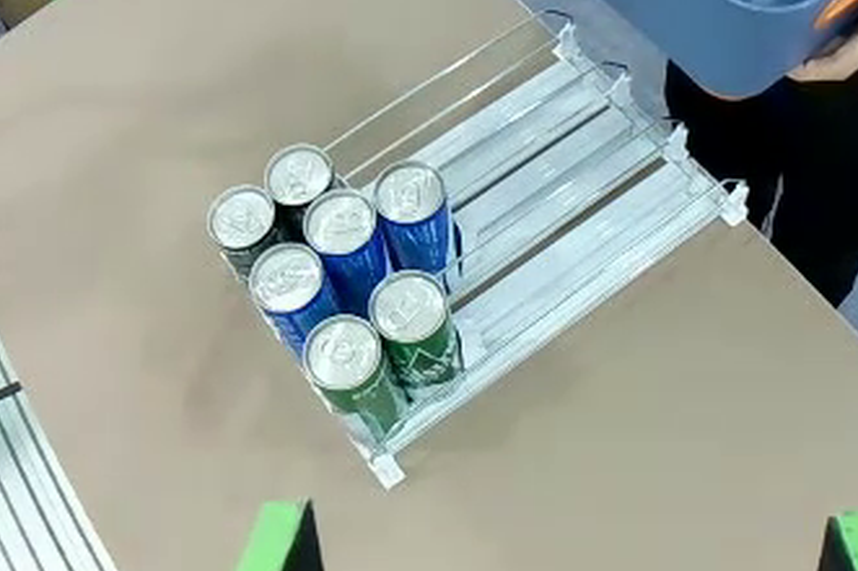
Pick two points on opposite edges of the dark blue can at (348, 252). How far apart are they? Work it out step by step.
Real size ≈ 4.5 cm
Edge pixels: (325, 265), (382, 235)
Apparent size = √((382 − 325)² + (265 − 235)²) = 64 px
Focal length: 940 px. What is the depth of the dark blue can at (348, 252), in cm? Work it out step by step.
Distance from the camera = focal length × real size ÷ apparent size = 940 × 4.5 ÷ 64 = 66.1 cm
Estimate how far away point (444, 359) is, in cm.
65.8
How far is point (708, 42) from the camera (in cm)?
54.2
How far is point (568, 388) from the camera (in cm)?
72.9
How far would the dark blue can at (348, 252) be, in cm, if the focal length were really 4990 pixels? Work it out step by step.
Distance from the camera = focal length × real size ÷ apparent size = 4990 × 4.5 ÷ 64 = 350.9 cm
